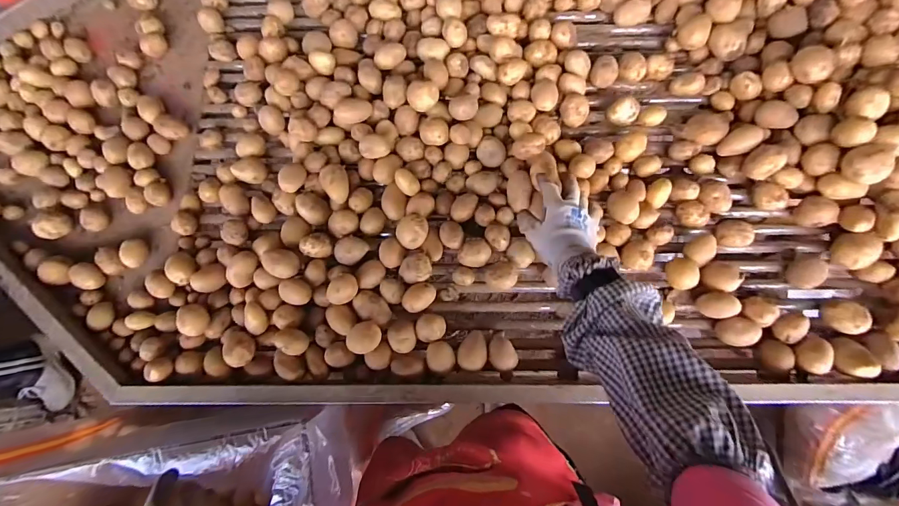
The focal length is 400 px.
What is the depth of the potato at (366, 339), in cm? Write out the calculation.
Opposite edges: (345, 337), (381, 337)
True size ~ 5.3 cm
Apparent size = 381 - 345 = 36 px
Depth = focal length * true size / apparent size = 400 * 5.3 / 36 = 58.9 cm
